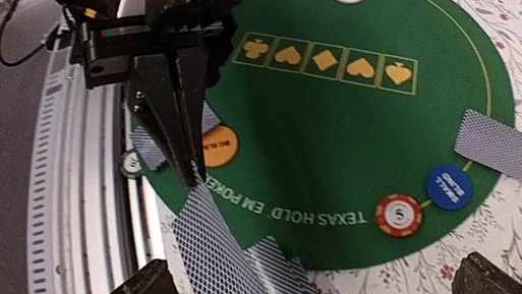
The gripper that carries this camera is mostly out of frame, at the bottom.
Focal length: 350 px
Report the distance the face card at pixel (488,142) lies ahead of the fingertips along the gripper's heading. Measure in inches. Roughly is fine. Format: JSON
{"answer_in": 9}
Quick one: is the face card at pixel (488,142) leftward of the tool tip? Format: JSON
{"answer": false}
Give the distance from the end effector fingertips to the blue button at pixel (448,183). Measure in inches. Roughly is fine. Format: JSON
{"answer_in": 10}
